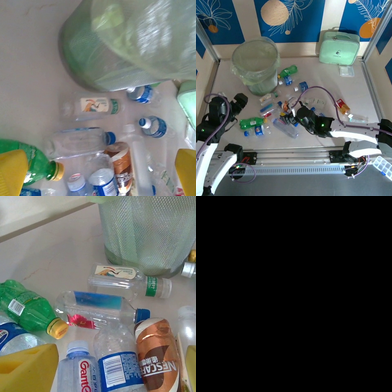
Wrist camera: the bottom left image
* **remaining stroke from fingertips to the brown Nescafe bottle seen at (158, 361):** 0.078m.
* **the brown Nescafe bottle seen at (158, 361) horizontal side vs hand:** Right.
